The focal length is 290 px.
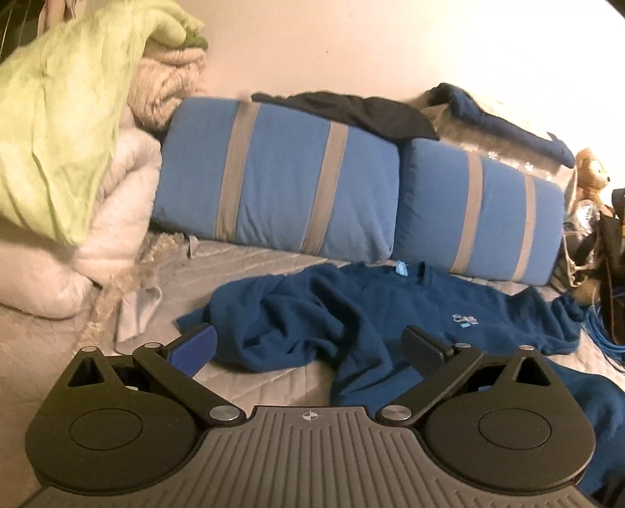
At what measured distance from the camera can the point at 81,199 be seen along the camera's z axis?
261mm

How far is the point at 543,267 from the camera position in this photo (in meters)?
0.641

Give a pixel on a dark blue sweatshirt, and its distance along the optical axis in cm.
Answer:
[375,309], 46.5 cm

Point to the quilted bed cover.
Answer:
(242, 270)

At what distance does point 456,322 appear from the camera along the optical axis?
0.480 m

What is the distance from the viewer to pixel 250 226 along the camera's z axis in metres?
0.583

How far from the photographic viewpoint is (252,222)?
0.579 meters

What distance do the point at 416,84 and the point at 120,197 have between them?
0.892m

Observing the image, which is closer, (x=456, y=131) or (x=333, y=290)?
(x=333, y=290)

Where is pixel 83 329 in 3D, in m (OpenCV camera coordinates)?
(-0.328, 0.099, 0.314)

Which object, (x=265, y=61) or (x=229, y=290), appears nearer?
(x=229, y=290)

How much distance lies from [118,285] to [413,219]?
1.990ft

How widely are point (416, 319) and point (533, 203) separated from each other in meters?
0.520

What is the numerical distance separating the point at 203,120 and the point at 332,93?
34.0 cm

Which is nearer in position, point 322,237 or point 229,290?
point 229,290

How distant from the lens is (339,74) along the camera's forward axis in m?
0.770

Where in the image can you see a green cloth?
[59, 129]

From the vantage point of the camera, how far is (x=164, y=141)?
52.2 centimetres

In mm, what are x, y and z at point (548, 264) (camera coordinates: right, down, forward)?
(708, 11, 639)

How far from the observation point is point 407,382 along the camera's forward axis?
30.4 cm
